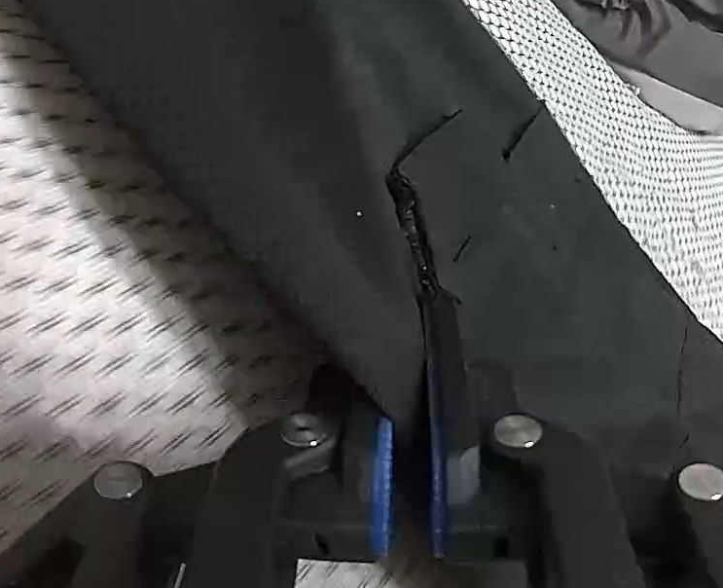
(1) How far off is the surface at (x=129, y=366) from whoever took this picture in cm?
Solution: 13.4 cm
(2) Please determine whether the surface at (x=707, y=284) is closer to the camera than the surface at (x=578, y=509). Reply YES or NO.
Solution: NO
(3) which is nearer, the surface at (x=27, y=379) or the surface at (x=633, y=145)
Solution: The surface at (x=27, y=379)
(4) What depth does the camera see the surface at (x=505, y=471) at in cm?
Solution: 8.2 cm
(5) For this image, determine the depth of the surface at (x=136, y=471). I need it in cm.
Solution: 7.8 cm
